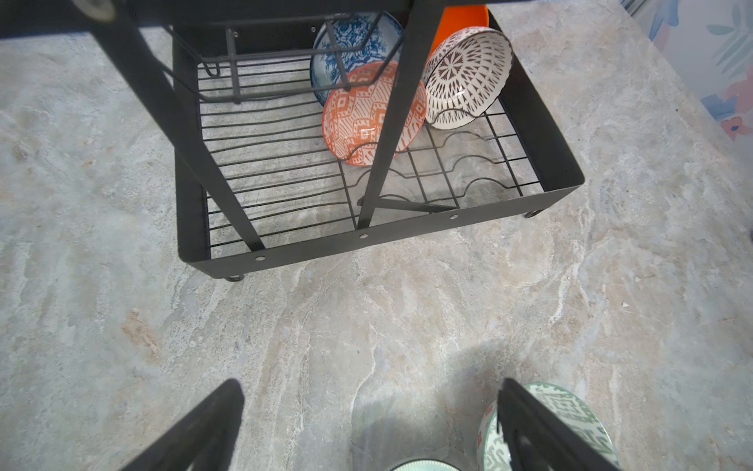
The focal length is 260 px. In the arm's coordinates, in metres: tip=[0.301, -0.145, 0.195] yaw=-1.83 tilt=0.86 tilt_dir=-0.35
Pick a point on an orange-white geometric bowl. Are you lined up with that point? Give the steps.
Orange-white geometric bowl: pixel (357, 108)
Spot straight below the gripper: (348, 369)
Gap right in the picture ≈ 0.003 m
Gap up in the picture ≈ 0.271 m
Picture right, in the arm's axes = (cos(yaw), sin(yaw)) = (cos(-1.83), sin(-1.83)) = (-0.256, -0.967)
Picture up, in the arm's axes = (-sin(yaw), cos(yaw)) = (0.967, -0.256)
Move = gap right · picture right + gap up · picture up = 0.003 · (-0.256, -0.967) + 0.271 · (0.967, -0.256) = (0.261, -0.072) m
Target = tip + move = (0.301, -0.145) + (0.261, -0.072) = (0.562, -0.217) m
Distance to move = √(0.261² + (-0.072)²) = 0.271 m
Lined up (within 0.02 m)? 0.271 ≥ 0.02, so no
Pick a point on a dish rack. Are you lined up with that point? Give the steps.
Dish rack: pixel (273, 205)
Spot straight below the gripper: (348, 369)
Gap right in the picture ≈ -0.092 m
Gap up in the picture ≈ 0.167 m
Picture right, in the arm's axes = (cos(yaw), sin(yaw)) = (cos(-1.83), sin(-1.83)) = (-0.256, -0.967)
Picture up, in the arm's axes = (-sin(yaw), cos(yaw)) = (0.967, -0.256)
Move = gap right · picture right + gap up · picture up = -0.092 · (-0.256, -0.967) + 0.167 · (0.967, -0.256) = (0.185, 0.046) m
Target = tip + move = (0.301, -0.145) + (0.185, 0.046) = (0.486, -0.099) m
Distance to move = √(0.185² + 0.046²) = 0.191 m
Lined up (within 0.02 m)? 0.191 ≥ 0.02, so no
